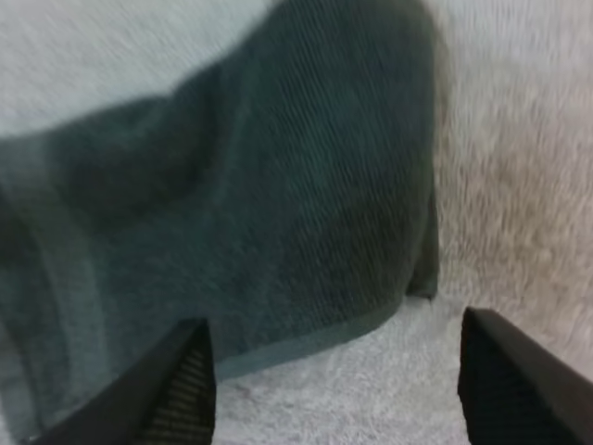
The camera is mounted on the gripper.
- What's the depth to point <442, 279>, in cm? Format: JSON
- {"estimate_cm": 24}
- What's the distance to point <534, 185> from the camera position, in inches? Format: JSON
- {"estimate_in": 9}
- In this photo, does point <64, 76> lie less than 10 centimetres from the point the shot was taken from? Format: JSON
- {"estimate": false}
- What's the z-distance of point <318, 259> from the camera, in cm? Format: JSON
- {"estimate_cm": 24}
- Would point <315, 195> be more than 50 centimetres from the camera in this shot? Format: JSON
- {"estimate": false}
